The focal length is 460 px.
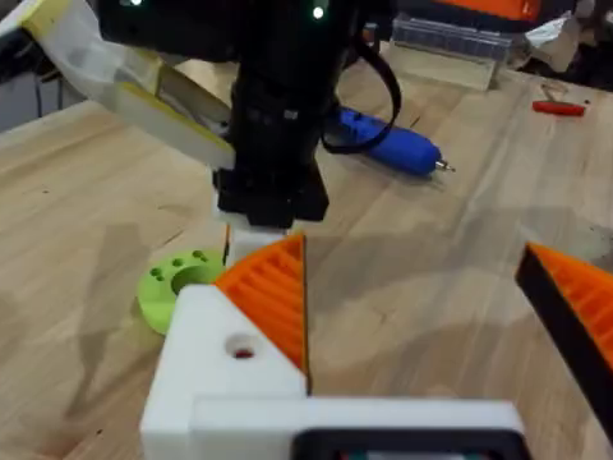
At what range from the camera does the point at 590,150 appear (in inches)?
25.47

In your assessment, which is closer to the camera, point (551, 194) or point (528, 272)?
point (528, 272)

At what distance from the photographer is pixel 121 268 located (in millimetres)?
408

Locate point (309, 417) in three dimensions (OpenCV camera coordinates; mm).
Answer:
(1, 40, 100)

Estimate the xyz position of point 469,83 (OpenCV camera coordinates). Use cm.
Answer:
(28.0, -25.1, 80.3)

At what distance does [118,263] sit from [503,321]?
1.104 ft

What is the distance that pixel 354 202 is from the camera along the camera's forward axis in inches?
20.11

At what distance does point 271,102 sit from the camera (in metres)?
0.259

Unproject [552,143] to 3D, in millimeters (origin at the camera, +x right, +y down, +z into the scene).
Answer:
(345, -121, 654)

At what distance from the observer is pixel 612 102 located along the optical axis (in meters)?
0.791

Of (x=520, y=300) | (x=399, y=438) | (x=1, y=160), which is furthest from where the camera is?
(x=1, y=160)

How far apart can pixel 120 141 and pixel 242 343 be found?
522mm

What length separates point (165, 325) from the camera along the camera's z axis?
34.3 centimetres

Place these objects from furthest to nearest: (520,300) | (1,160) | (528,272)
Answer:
(1,160)
(520,300)
(528,272)

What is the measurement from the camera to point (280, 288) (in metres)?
0.163

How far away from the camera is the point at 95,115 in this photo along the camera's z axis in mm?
636

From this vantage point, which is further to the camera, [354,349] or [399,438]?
[354,349]

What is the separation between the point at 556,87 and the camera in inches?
32.93

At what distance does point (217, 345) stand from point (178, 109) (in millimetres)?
204

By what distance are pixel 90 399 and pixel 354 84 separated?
635 millimetres

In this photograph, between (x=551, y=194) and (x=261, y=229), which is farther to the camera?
(x=551, y=194)

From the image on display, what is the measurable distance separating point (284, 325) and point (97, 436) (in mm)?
214

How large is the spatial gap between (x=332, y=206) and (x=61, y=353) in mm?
290
